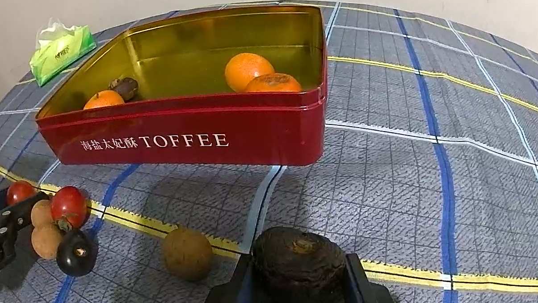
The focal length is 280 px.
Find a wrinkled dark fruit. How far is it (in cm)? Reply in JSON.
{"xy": [298, 267], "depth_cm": 10.2}
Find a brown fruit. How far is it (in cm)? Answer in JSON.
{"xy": [187, 251], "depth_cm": 11.3}
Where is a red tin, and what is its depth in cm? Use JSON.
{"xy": [184, 117], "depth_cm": 13.9}
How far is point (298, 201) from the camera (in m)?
0.15
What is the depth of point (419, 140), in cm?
18.1
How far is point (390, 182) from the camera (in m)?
0.16
